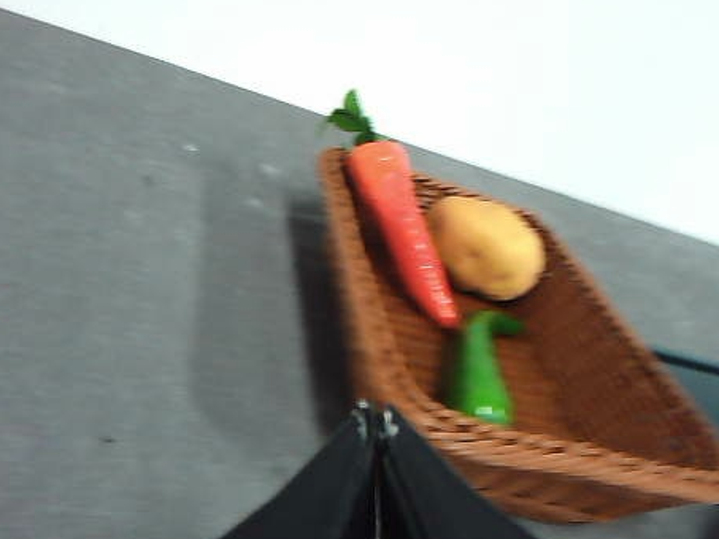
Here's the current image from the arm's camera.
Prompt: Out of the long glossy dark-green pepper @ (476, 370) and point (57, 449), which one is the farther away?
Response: The long glossy dark-green pepper @ (476, 370).

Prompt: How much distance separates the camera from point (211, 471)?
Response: About 29.6 centimetres.

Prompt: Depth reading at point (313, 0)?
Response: About 70.4 centimetres.

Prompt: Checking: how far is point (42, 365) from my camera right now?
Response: About 30.9 centimetres.

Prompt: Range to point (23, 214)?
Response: About 39.7 centimetres.

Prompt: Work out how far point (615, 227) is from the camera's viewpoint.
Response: About 85.6 centimetres.

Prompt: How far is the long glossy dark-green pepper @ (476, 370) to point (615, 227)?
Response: About 55.5 centimetres.

